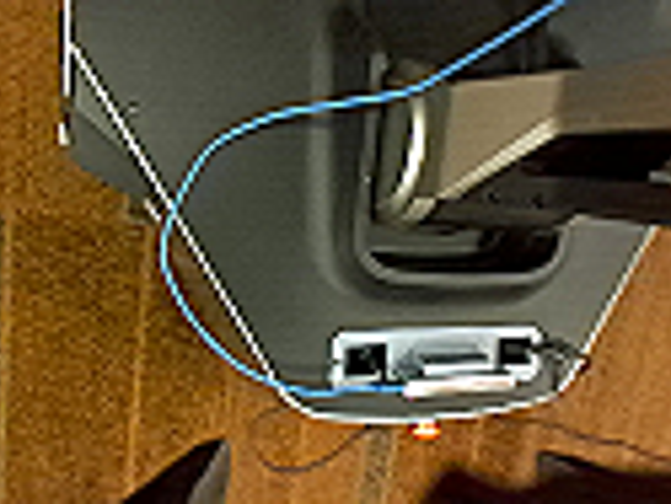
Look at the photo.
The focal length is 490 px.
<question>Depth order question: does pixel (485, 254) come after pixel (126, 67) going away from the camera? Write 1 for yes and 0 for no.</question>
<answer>1</answer>
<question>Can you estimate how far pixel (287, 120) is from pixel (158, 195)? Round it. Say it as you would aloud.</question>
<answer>fifteen centimetres</answer>
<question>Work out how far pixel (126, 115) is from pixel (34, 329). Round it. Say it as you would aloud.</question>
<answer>forty-four centimetres</answer>
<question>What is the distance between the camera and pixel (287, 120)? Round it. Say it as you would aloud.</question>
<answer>thirty-eight centimetres</answer>
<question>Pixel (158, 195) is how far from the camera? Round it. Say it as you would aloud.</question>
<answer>forty-five centimetres</answer>
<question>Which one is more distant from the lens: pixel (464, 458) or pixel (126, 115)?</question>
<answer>pixel (464, 458)</answer>
